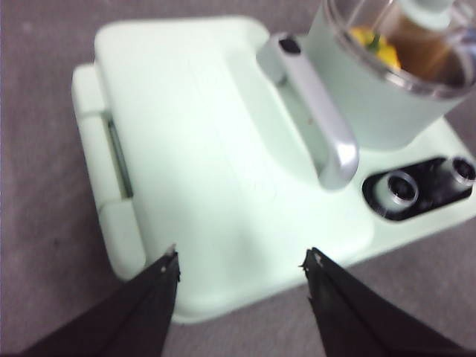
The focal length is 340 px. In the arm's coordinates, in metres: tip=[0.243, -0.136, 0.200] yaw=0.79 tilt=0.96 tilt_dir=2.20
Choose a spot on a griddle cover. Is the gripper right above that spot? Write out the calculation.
Griddle cover: at (201, 149)
Going straight down, the gripper lands at: (211, 303)
Gap right in the image ~ -0.014 m
Gap up in the image ~ 0.108 m
Image right, in the arm's axes = (cos(yaw), sin(yaw)) = (cos(0.79), sin(0.79)) = (0.704, 0.710)
Image up, in the arm's axes = (-sin(yaw), cos(yaw)) = (-0.710, 0.704)
Move = gap right * image right + gap up * image up = -0.014 * (0.704, 0.710) + 0.108 * (-0.710, 0.704) = (-0.087, 0.066) m
Target = tip + move = (0.243, -0.136) + (-0.087, 0.066) = (0.156, -0.070) m
Length of the move = sqrt((-0.087)**2 + 0.066**2) = 0.109 m
Lined up (within 0.02 m)? 0.109 >= 0.02, so no
